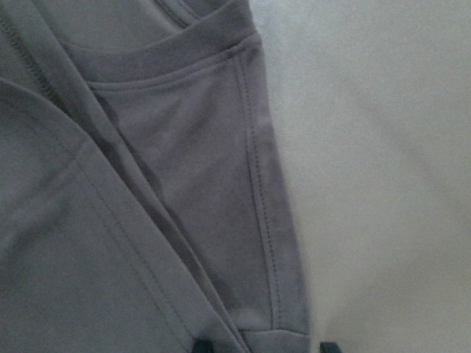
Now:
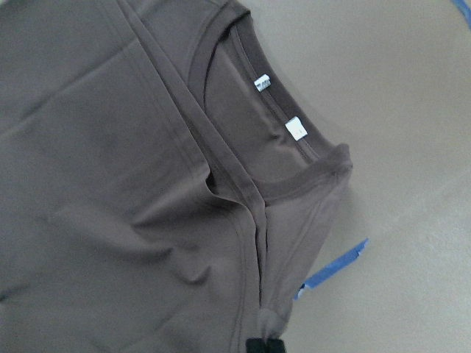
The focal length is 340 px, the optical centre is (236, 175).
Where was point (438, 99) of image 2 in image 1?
out of view
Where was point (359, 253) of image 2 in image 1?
out of view
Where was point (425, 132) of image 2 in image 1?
out of view
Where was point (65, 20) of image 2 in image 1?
out of view
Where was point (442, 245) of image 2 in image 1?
out of view
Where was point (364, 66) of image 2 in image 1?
out of view
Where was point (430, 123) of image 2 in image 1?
out of view
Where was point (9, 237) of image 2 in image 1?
out of view
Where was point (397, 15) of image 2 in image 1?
out of view
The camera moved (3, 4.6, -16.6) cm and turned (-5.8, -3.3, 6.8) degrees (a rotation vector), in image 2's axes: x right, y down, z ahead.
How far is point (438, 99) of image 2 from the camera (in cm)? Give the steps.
Match in image 1: out of view, so can't triangulate
Depth by eye ≈ 29.3 cm
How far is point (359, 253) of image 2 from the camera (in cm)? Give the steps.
Match in image 1: out of view, so can't triangulate
Depth by eye ≈ 30.8 cm
